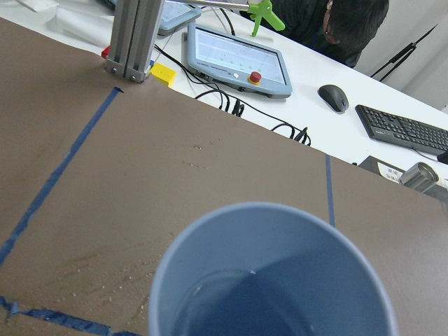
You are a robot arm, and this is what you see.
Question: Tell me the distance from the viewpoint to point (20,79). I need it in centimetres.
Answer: 46.4 cm

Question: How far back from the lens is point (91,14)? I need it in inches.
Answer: 29.6 in

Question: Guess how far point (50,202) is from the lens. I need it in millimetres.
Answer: 369 mm

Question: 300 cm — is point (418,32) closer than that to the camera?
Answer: Yes

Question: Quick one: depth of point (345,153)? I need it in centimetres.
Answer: 84.2 cm

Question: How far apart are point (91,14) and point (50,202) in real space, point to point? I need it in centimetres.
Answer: 56.2 cm

